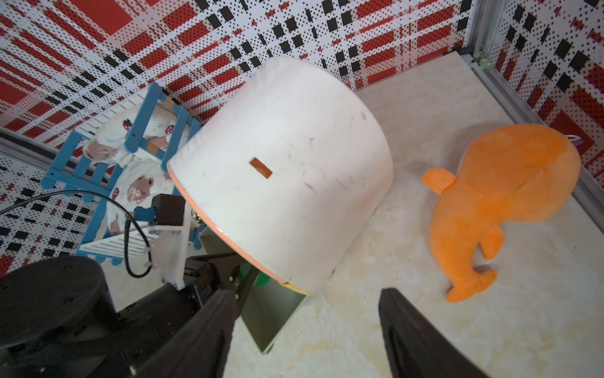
Lateral offset, tool tip to the orange soft toy? I need it in centimeters. Leave out the unit. Count right as positive. 23.5
What's the along-axis gap between the gripper tips and the orange soft toy? I need it in centimeters. Leave out the unit. 15.5
